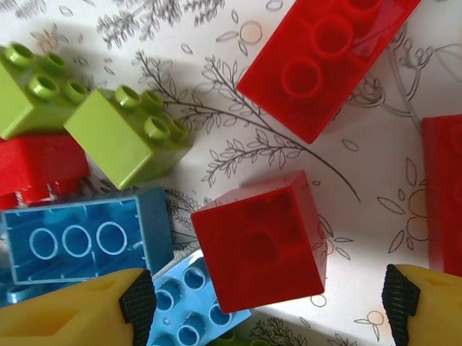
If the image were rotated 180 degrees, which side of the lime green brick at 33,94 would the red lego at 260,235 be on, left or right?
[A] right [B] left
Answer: [B] left
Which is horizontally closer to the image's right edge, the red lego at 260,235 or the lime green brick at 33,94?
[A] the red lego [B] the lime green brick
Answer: [A] the red lego
